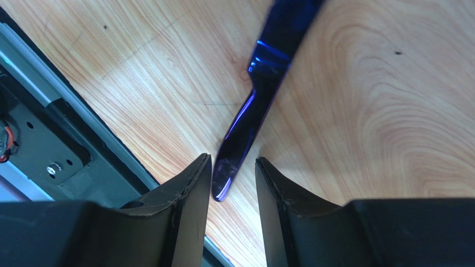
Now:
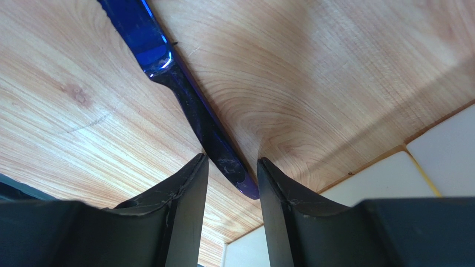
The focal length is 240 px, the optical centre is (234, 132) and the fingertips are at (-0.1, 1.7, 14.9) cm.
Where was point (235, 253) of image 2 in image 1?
out of view
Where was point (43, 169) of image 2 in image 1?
[149, 131]
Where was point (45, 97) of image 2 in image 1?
[208, 63]
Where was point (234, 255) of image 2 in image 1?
out of view
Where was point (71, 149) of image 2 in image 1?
[194, 122]
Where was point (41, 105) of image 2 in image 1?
[197, 70]
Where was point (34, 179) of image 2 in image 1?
[132, 138]
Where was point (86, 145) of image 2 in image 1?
[214, 123]
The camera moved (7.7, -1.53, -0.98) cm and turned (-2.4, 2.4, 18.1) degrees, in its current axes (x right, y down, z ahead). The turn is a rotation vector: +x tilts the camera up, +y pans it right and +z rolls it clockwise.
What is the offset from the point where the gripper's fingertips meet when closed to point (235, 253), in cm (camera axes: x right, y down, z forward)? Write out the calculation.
In image 1: out of view, so can't triangulate
Estimated depth ≈ 19.9 cm
Right of the camera = (x - centre x) · depth / focal length = (235 - 234) · 19.9 / 240 = 0.1 cm
Down from the camera = (y - centre y) · depth / focal length = (253 - 132) · 19.9 / 240 = 10.0 cm
Offset = (right, down, depth) - fingertips = (0.1, 10.0, 19.9) - (-0.1, 1.7, 14.9) = (0.2, 8.3, 5.0) cm
Between the fingers? no
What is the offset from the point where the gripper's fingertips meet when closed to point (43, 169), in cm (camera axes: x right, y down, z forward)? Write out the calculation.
In image 1: (149, 131)
Lens distortion: small
With the camera's turn undone = (149, 131) rotated by (2.4, -2.4, -18.1) degrees = (140, 149)
Disparity in x = 140 - 43 = 97 px
Pixels from centre = 140 - 234 = -94 px
Depth = (focal length · move right - pixels from centre · move ahead) / disparity = (240 · 7.7 - (-94) · (-0.98)) / 97 = (1848 - 92.12) / 97 = 1755.88 / 97 = 18.1 cm
Right of the camera ≈ -14.6 cm
Down from the camera ≈ 2.8 cm
Offset = (right, down, depth) - fingertips = (-14.6, 2.8, 18.1) - (-0.1, 1.7, 14.9) = (-14.5, 1.1, 3.2) cm
Between the fingers? no
